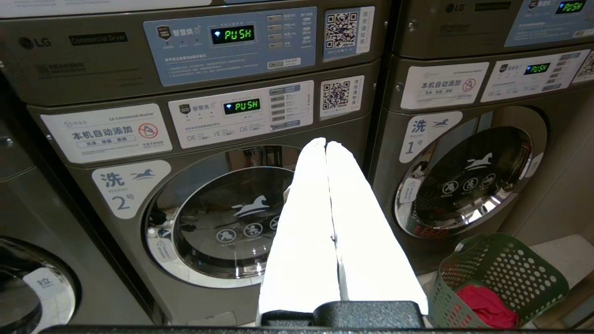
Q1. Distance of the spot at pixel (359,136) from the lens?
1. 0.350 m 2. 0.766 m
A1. 2. 0.766 m

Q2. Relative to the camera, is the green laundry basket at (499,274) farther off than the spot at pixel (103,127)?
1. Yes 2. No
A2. 1. Yes

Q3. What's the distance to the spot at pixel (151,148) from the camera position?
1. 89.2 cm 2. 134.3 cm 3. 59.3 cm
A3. 3. 59.3 cm

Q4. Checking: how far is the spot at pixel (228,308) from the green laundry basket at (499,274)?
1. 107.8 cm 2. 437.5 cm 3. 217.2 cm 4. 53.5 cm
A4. 1. 107.8 cm

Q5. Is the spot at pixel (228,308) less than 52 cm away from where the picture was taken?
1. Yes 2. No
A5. 2. No

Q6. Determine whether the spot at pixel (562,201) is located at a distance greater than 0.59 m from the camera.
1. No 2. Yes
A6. 2. Yes

